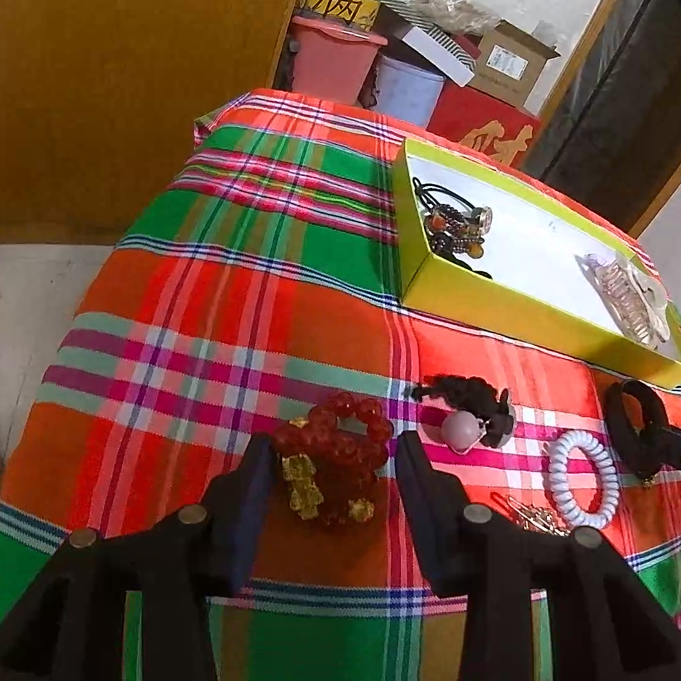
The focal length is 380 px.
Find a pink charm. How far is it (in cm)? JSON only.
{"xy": [460, 427], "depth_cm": 14.0}
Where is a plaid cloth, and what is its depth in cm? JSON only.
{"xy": [248, 299], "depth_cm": 16.0}
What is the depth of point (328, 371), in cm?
15.1
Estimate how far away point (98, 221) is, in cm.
69.8
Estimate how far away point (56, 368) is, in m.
0.12
